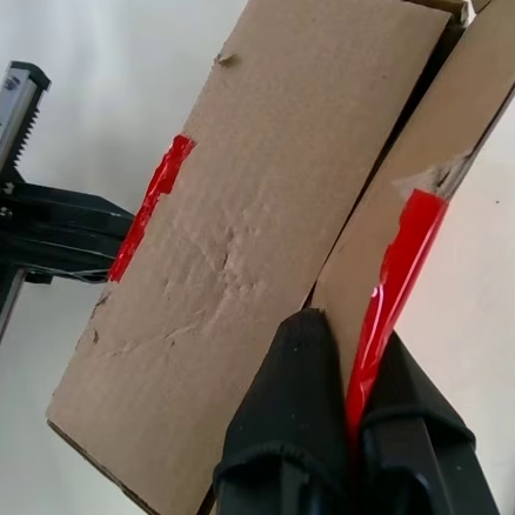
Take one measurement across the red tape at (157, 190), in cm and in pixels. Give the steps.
Actual size ≈ 4.4 cm
Edge pixels: (110, 280), (186, 136)
Size in the image = sqrt((186 - 110)^2 + (280 - 136)^2) = 163 px
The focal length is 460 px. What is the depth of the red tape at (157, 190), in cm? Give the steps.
Depth = focal length * actual size / size in the image = 460 * 4.4 / 163 = 12.4 cm
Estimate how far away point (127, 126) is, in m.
0.280
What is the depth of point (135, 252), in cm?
12.4
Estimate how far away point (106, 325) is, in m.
0.122
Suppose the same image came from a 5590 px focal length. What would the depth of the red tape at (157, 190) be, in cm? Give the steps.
Depth = focal length * actual size / size in the image = 5590 * 4.4 / 163 = 150.9 cm
